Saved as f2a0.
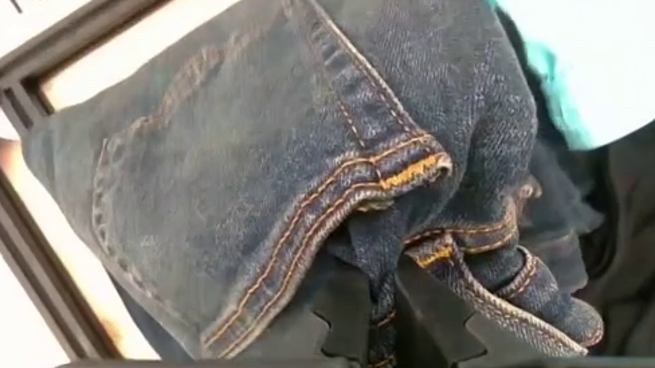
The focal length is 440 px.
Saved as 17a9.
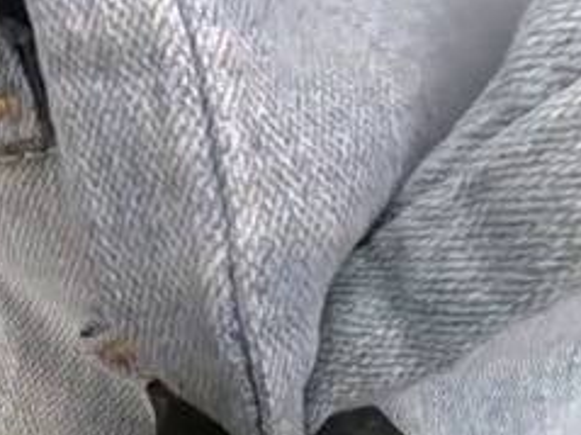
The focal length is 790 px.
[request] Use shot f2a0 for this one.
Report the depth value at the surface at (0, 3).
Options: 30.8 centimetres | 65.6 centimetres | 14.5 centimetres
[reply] 30.8 centimetres
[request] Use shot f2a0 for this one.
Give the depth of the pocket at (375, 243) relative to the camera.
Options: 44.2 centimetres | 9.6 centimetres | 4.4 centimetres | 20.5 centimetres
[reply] 9.6 centimetres
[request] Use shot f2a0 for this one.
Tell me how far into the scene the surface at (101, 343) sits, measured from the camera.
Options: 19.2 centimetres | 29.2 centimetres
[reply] 29.2 centimetres
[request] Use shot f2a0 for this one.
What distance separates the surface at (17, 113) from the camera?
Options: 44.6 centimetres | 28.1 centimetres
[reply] 28.1 centimetres
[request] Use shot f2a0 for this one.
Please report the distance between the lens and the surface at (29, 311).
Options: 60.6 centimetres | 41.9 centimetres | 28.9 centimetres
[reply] 28.9 centimetres
